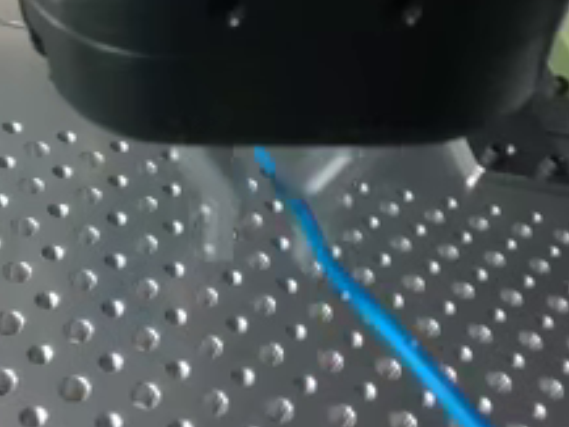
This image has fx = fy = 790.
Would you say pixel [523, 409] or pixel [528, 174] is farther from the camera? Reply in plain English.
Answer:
Pixel [528, 174].
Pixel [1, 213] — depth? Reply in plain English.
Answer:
0.253 m from the camera.
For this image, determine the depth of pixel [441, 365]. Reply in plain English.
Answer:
Somewhere near 0.271 m.
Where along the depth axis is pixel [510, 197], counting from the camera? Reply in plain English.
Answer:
That's 0.358 m.
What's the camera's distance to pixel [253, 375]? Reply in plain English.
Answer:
Looks like 0.241 m.
